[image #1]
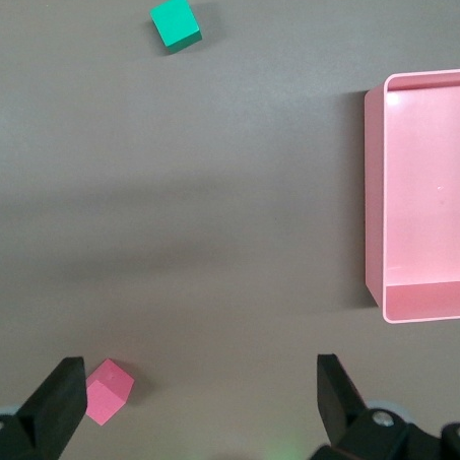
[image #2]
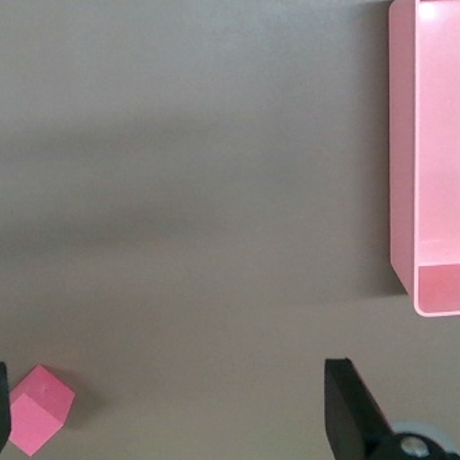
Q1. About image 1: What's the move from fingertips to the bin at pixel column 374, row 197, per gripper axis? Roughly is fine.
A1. right 22 cm; up 4 cm; forward 39 cm

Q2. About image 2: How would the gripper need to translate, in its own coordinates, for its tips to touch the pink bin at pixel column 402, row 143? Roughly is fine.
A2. right 22 cm; up 4 cm; forward 39 cm

